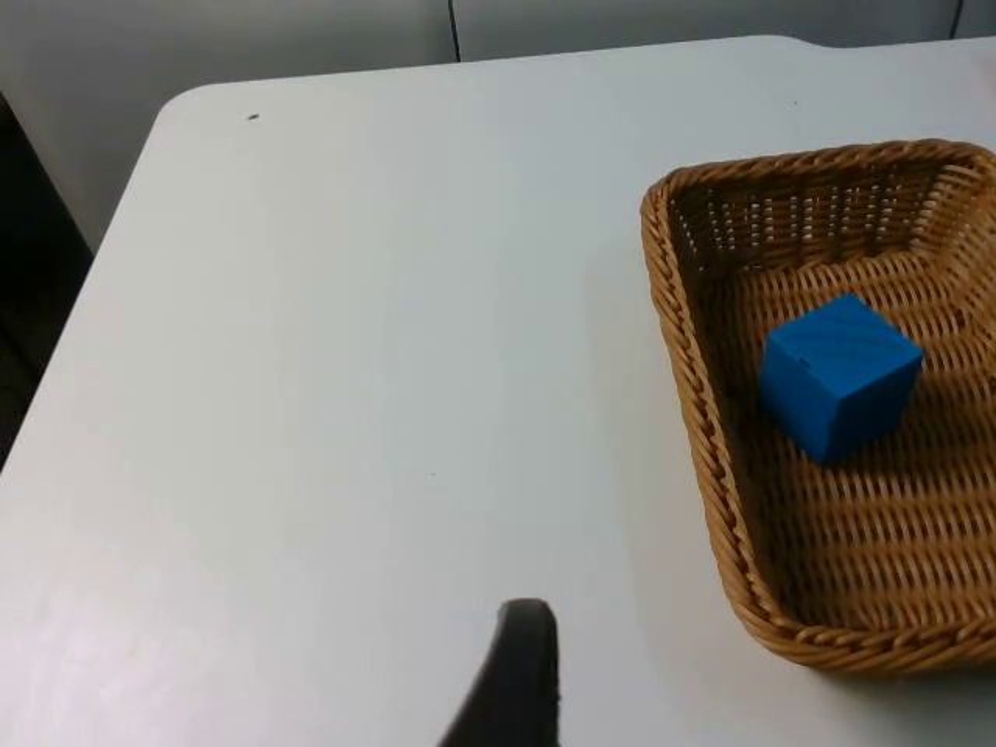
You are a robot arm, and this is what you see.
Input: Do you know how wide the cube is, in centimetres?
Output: 7.3 cm
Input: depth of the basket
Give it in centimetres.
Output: 42.4 cm
